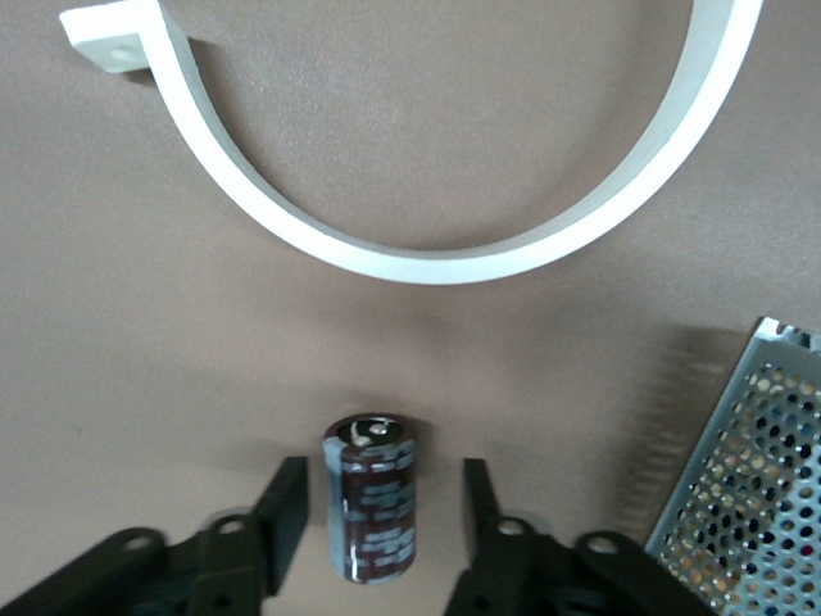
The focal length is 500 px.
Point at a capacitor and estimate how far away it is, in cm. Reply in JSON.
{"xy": [368, 448], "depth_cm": 15.2}
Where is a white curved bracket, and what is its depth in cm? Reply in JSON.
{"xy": [130, 35], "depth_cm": 12.6}
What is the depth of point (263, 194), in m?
0.135
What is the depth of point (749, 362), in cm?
16.5
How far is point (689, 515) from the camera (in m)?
0.168
